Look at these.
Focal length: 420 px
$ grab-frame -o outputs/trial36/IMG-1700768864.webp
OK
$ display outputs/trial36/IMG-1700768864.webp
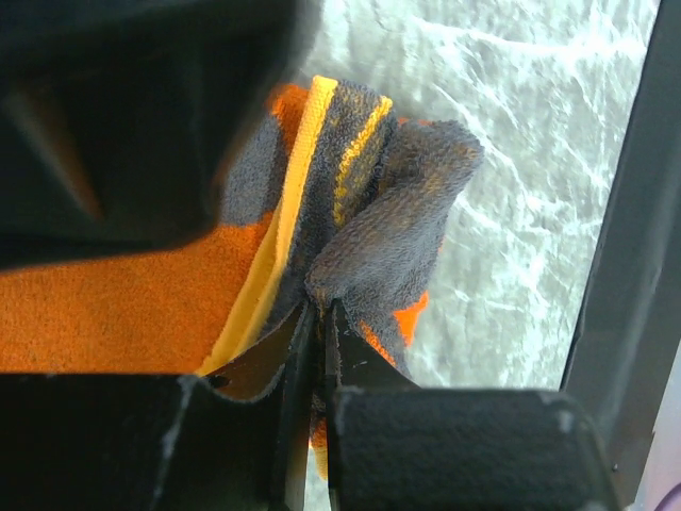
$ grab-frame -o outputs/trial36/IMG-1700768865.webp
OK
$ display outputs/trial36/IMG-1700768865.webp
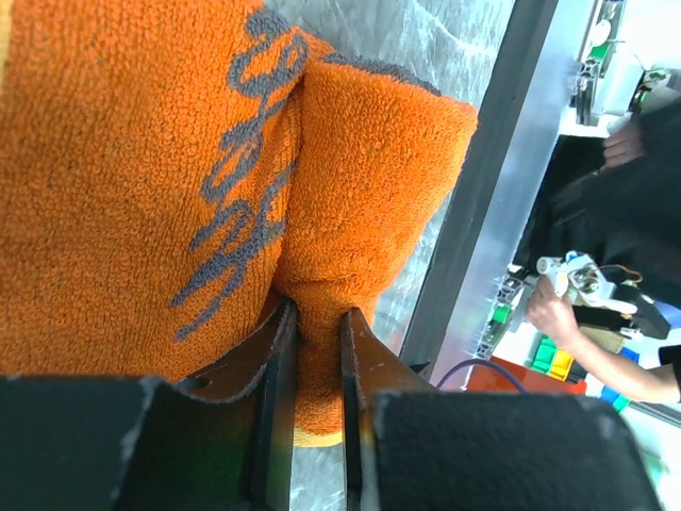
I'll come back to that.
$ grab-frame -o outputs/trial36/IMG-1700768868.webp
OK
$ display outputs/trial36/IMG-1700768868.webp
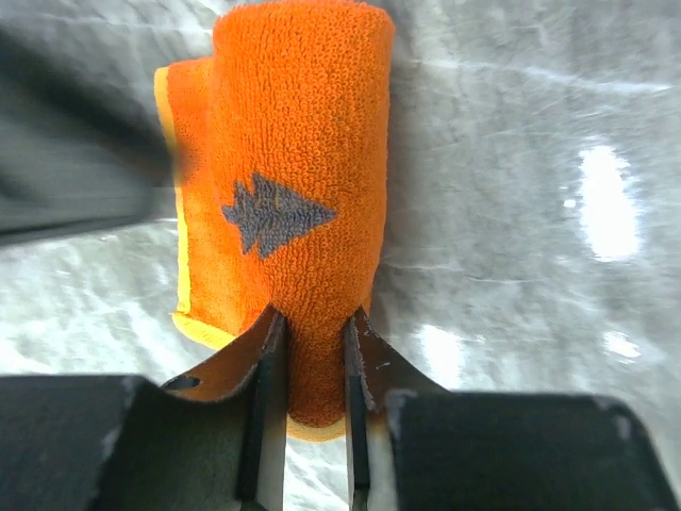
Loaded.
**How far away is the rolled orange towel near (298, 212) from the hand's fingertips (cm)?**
Around 4.4 centimetres.

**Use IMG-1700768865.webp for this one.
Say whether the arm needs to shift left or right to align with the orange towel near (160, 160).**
Left.

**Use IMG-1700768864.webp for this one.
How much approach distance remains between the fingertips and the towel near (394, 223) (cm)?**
Around 1.3 centimetres.

